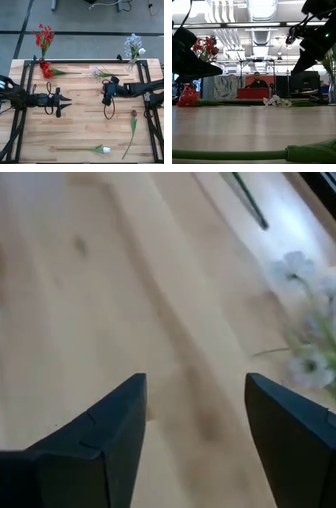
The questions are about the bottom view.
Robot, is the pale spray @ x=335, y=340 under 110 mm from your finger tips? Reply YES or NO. NO
